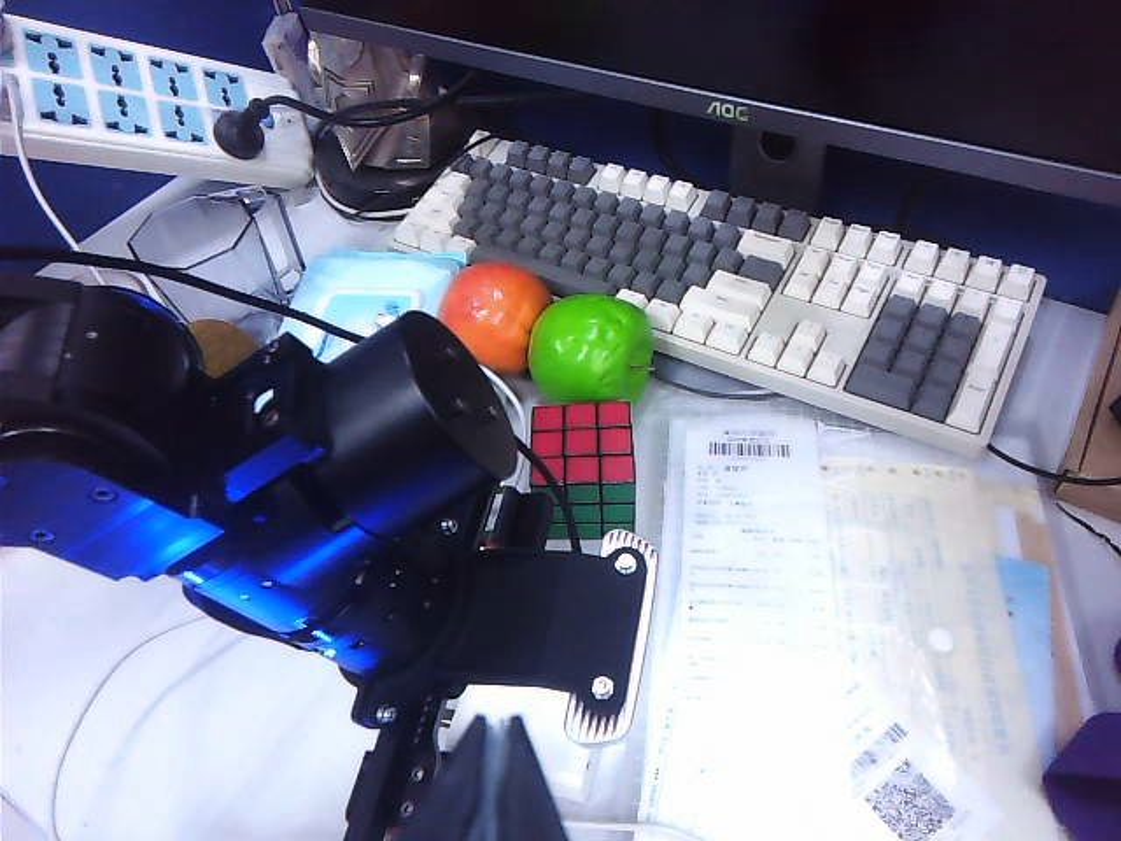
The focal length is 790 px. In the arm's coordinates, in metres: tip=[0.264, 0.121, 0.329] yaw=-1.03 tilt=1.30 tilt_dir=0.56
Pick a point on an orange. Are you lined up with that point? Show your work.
Orange: pixel (496, 310)
Where the gripper would land if lowered straight down: below the picture
Error right in the picture ≈ -0.064 m
Error up in the picture ≈ 0.357 m
Picture right, in the arm's axes = (cos(yaw), sin(yaw)) = (cos(-1.03), sin(-1.03)) = (0.515, -0.857)
Picture up, in the arm's axes = (-sin(yaw), cos(yaw)) = (0.857, 0.515)
Move = error right × picture right + error up × picture up = -0.064 × (0.515, -0.857) + 0.357 × (0.857, 0.515) = (0.273, 0.239) m
Goal = tip + move = (0.264, 0.121) + (0.273, 0.239) = (0.537, 0.360) m
Distance to move = √(0.273² + 0.239²) = 0.363 m
Lined up (within 0.02 m)? 0.363 ≥ 0.02, so no
